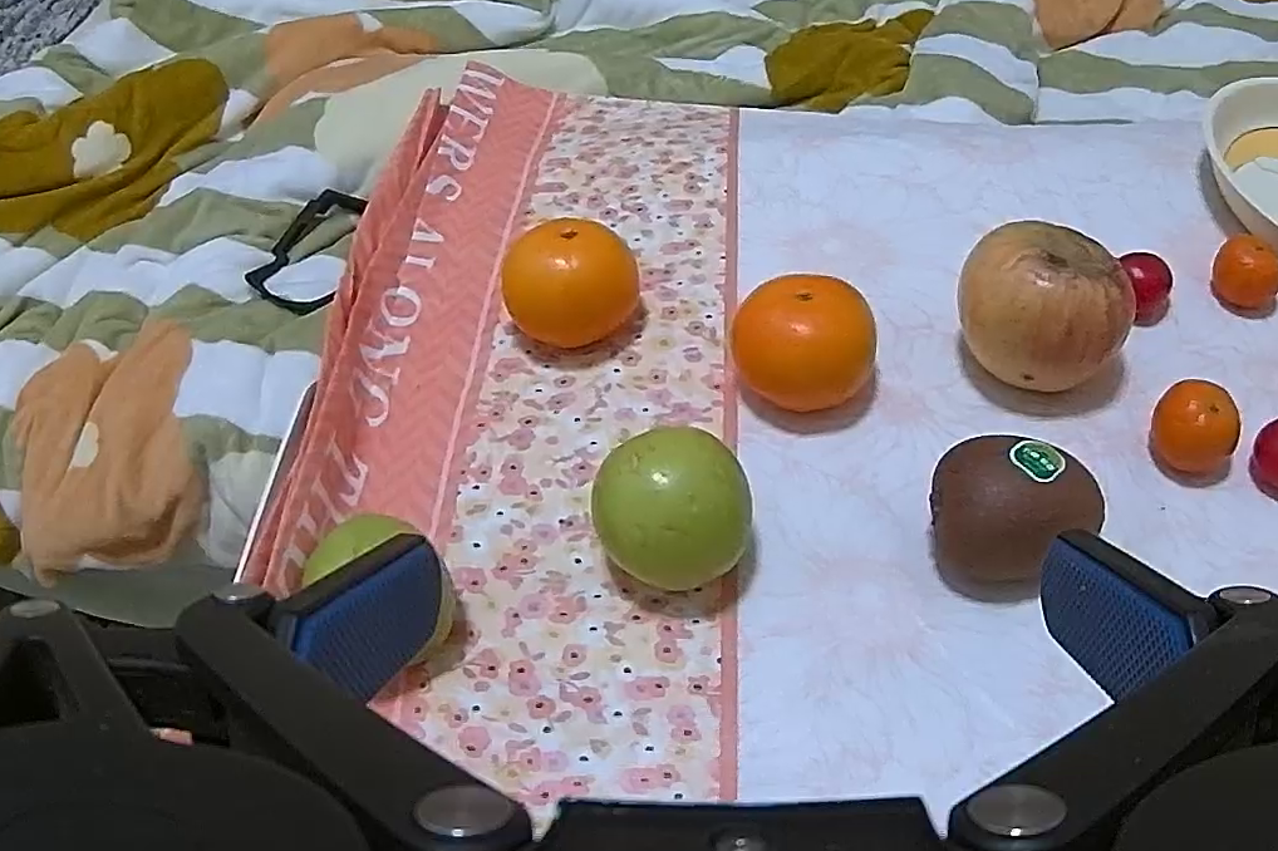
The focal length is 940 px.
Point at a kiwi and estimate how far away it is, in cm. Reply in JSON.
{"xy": [1004, 493], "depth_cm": 30.1}
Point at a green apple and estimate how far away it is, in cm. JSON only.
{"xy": [671, 493], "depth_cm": 29.7}
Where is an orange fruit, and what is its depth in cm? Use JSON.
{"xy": [802, 334], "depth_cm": 35.7}
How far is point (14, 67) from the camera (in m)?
0.931
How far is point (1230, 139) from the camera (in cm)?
49.5
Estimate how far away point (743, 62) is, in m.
0.912
